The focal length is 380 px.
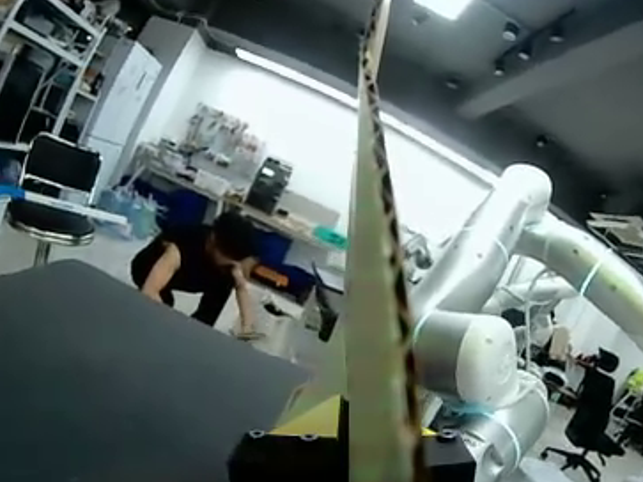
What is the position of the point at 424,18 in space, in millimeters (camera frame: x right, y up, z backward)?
(943, 2182, -3083)

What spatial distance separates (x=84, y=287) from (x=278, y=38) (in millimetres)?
4535

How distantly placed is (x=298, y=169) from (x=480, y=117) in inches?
99.16

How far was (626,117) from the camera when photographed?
2.721 m

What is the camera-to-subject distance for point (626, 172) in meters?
3.609

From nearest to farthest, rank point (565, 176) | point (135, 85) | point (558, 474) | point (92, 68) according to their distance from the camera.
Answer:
point (558, 474)
point (92, 68)
point (135, 85)
point (565, 176)

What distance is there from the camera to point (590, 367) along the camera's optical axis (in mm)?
2312

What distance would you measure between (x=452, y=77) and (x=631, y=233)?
10.208 feet

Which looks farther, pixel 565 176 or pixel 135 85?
pixel 565 176

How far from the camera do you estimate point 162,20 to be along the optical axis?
4005 millimetres

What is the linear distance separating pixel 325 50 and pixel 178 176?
7.767 ft

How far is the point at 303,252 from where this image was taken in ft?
15.297

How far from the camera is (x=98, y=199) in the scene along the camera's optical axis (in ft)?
11.840

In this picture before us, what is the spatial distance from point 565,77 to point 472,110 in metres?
1.727

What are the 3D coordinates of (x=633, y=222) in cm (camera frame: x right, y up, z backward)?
(380.7, 29.6, -343.1)

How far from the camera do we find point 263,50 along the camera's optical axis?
4.329 meters

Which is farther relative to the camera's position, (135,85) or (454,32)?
(135,85)

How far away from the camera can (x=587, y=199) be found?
464.1 centimetres

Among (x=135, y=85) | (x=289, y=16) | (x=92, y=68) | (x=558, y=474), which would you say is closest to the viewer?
(x=558, y=474)

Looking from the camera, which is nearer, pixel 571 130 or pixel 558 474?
pixel 558 474

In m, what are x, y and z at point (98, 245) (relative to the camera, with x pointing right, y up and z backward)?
(-2.001, -0.013, -2.928)

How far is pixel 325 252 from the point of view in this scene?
4.587 m

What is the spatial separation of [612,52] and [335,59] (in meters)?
3.269
